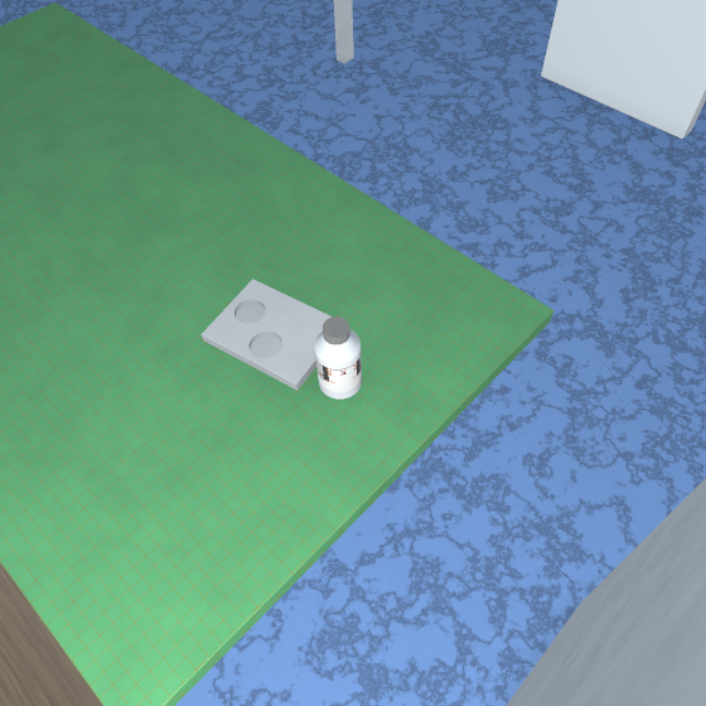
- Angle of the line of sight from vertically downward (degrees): 35
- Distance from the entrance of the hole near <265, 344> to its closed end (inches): 0.3
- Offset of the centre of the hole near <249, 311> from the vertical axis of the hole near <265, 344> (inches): 2.4
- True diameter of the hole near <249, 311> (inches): 1.6
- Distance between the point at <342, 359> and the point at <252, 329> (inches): 6.5
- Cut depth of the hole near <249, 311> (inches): 0.3
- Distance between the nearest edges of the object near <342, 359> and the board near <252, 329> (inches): 0.4
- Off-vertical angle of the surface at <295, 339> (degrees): 90
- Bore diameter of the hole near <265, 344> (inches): 1.7
